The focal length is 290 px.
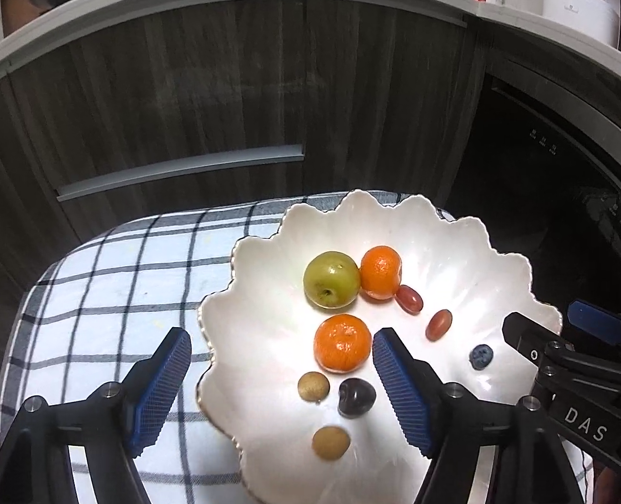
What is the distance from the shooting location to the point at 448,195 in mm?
727

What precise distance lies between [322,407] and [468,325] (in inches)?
6.03

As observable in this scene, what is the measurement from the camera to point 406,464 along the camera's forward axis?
162 mm

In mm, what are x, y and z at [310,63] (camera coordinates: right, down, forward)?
(8, -341, 453)

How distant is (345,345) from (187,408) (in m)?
0.131

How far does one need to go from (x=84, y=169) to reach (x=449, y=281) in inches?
26.59

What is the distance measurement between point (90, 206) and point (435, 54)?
32.65 inches

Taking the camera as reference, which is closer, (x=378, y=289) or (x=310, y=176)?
(x=378, y=289)

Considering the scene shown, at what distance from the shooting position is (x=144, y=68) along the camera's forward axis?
14.73 inches

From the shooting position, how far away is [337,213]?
0.886 feet

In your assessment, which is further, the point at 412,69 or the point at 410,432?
the point at 412,69

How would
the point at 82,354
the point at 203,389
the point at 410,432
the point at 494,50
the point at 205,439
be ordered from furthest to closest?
the point at 494,50
the point at 82,354
the point at 205,439
the point at 203,389
the point at 410,432

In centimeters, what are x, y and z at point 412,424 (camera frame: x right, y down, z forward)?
(3.2, 5.1, 7.3)

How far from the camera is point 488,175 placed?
1.849 ft

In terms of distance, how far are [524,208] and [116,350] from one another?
68.9cm

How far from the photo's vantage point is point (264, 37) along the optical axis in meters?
0.398

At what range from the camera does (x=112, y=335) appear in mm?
220

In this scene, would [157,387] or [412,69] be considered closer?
[157,387]

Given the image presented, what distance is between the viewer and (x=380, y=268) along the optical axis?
24.0cm

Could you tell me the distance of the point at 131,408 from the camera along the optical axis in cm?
6.0

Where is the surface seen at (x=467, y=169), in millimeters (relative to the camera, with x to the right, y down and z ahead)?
(389, -200, 628)

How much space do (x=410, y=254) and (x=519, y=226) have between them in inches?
16.14

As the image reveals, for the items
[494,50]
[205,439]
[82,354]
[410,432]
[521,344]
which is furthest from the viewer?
[494,50]
